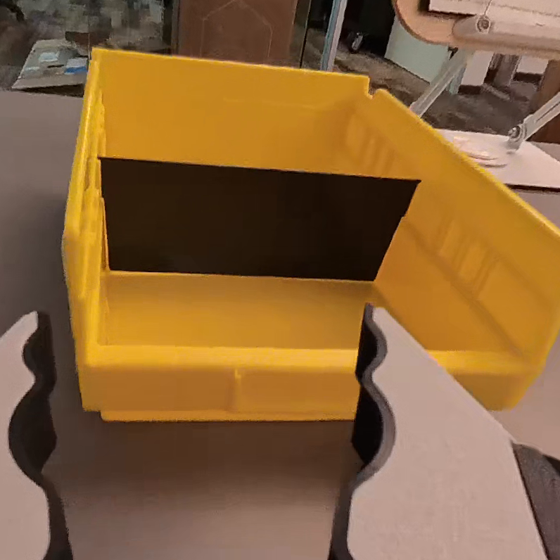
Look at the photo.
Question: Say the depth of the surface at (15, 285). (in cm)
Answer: 33.3 centimeters

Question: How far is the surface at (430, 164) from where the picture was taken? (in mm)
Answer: 370 millimeters

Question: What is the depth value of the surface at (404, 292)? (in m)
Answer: 0.374 meters

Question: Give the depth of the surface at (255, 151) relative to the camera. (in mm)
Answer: 482 millimeters

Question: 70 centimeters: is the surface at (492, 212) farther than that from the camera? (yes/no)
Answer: No

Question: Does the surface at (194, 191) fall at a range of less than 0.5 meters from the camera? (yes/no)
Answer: Yes

